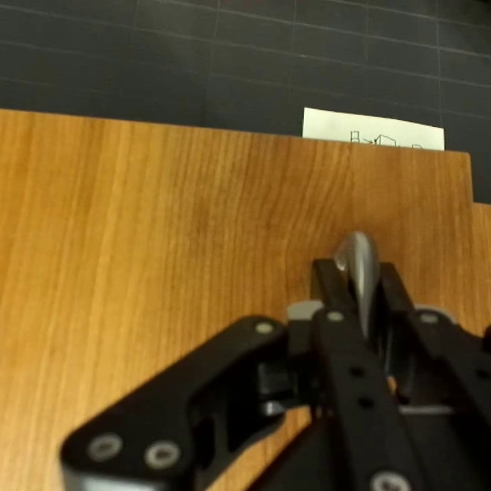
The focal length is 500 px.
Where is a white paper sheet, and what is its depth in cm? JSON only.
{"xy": [327, 125], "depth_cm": 61.6}
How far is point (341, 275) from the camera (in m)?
0.158
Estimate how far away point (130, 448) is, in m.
0.083
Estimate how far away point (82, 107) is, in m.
0.576
